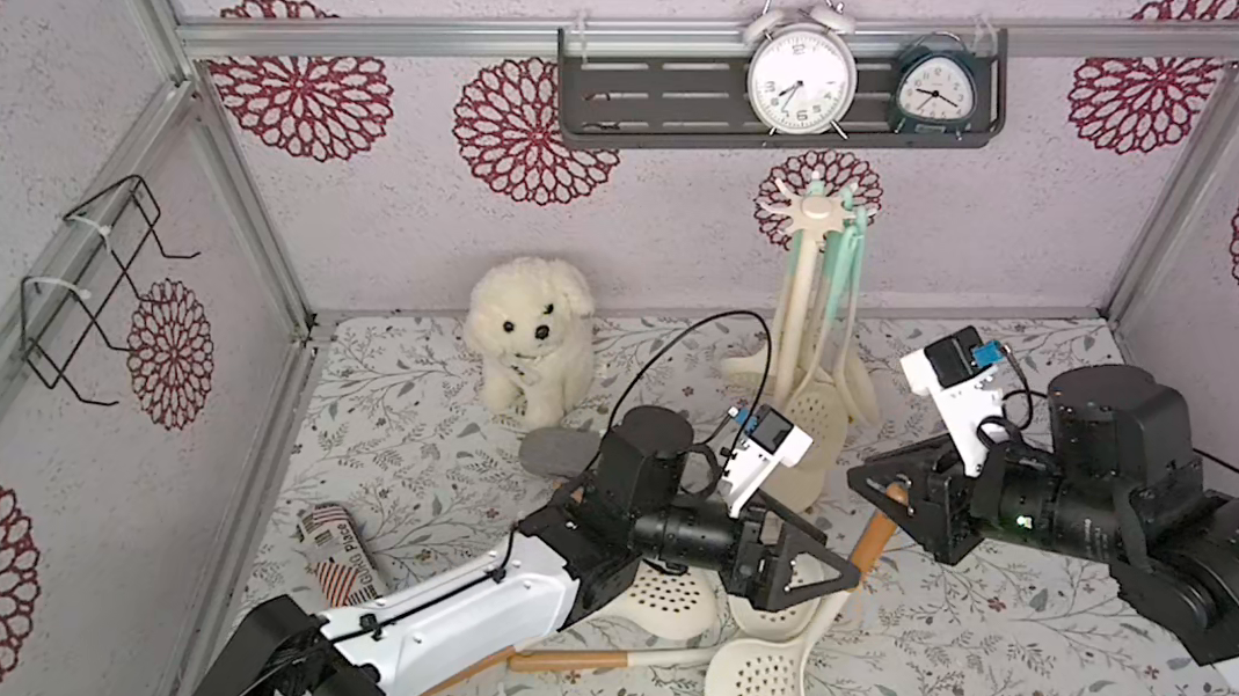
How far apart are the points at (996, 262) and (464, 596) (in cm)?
96.2
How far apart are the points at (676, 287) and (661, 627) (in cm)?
52.6
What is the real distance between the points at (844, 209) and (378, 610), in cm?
51.3
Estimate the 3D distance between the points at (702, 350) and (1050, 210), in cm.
50.3
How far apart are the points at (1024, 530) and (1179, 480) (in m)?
0.096
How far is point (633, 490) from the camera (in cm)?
63.4
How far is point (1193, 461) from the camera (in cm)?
47.9
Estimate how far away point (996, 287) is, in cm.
125.5
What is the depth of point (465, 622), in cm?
52.7
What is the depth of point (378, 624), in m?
0.493
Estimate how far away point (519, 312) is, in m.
0.981
